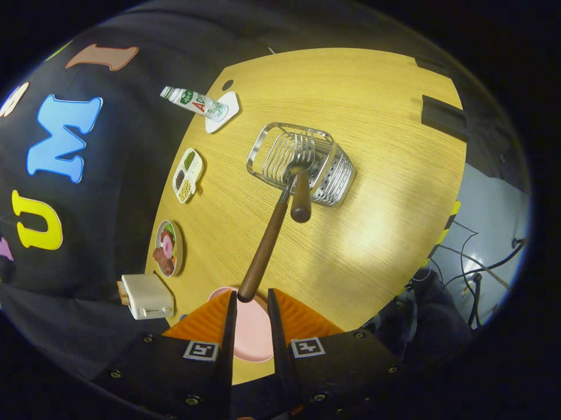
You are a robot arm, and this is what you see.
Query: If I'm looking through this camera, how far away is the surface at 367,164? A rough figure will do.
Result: 23 centimetres
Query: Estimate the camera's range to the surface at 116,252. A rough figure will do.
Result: 62 centimetres
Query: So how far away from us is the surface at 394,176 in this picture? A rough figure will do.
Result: 20 centimetres
